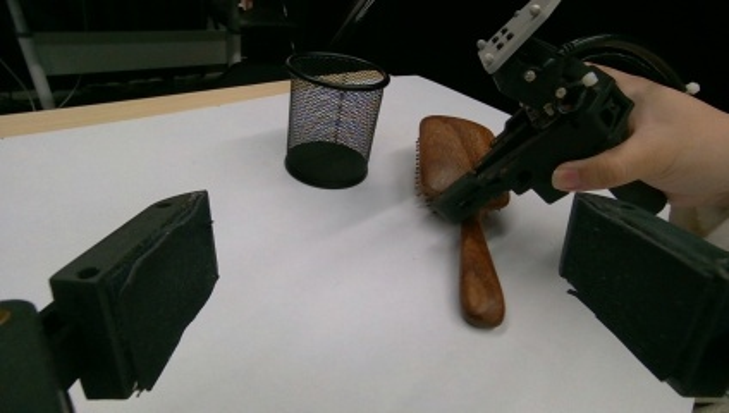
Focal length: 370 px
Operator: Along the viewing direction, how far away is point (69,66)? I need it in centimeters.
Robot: 136.0
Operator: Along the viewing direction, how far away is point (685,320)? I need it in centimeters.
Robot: 6.6
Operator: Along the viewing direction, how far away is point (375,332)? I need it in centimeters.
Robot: 23.1
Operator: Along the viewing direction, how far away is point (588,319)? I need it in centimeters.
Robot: 27.0
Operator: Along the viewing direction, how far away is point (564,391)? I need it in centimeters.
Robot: 22.0
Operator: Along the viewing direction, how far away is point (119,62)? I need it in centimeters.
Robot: 146.3
